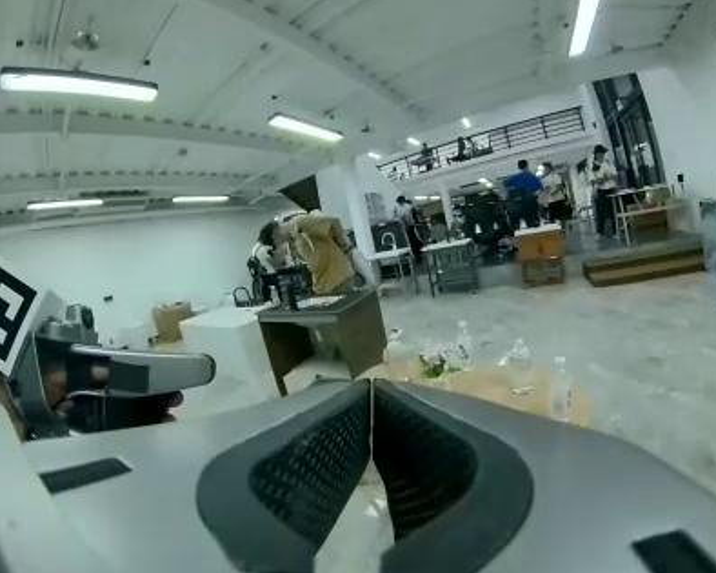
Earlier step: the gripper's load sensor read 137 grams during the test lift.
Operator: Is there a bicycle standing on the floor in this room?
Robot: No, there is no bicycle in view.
Operator: Can you tell if the surface at 564,350 is more than 4 m away from the camera? Write 1 for yes and 0 for no.
Robot: 0
Operator: how far between the table at 497,382 and the surface at 200,124
(Unit: m) Digits only.
Robot: 3.72
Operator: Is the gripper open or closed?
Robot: Closed, with the tips touching.
Operator: Which of these two is further from the camera: the table at 497,382, the surface at 160,100?
Robot: surface at 160,100
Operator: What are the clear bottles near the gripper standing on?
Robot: A light brown round table.
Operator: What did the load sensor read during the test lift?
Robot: 137 grams
Operator: How far is the surface at 438,304 from the surface at 246,60? (Unit: m) Digits only.
Robot: 3.49
